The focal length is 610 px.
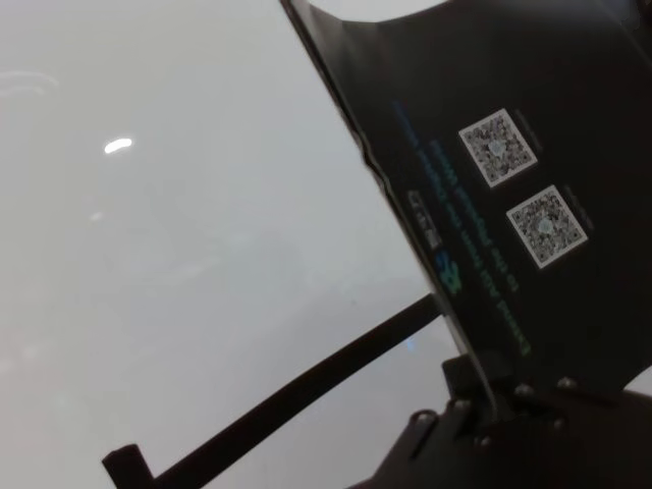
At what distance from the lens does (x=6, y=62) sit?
38.0 centimetres

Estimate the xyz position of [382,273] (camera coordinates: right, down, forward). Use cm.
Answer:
(3.1, 1.1, 38.6)

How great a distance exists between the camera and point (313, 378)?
332 mm

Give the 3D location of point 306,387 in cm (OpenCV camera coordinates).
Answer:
(-1.5, 7.1, 32.9)

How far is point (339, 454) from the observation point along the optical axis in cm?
32.5

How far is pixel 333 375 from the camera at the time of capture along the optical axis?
13.32 inches

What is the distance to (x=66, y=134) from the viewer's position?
1.211ft

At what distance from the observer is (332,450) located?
0.325 m

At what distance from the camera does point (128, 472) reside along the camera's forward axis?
10.90 inches

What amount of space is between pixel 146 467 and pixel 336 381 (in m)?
0.107

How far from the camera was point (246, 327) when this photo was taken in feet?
1.153

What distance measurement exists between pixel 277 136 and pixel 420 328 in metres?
0.155

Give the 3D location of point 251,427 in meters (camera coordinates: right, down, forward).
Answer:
(-0.041, 0.086, 0.308)

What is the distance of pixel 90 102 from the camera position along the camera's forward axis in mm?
381
